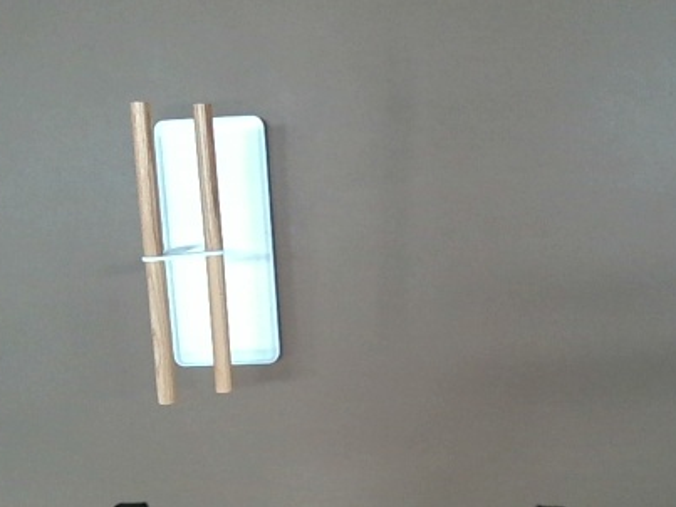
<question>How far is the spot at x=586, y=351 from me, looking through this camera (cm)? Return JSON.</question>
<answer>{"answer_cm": 63.0}</answer>
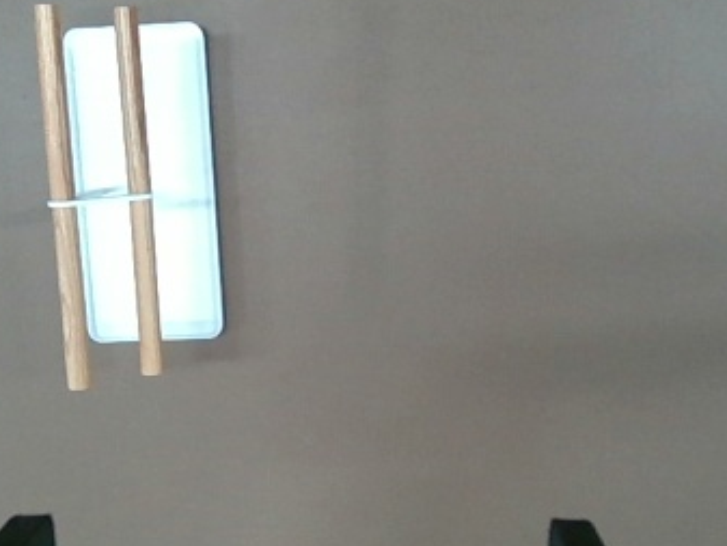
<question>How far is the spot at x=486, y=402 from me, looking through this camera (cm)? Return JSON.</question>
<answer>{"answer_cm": 66.9}</answer>
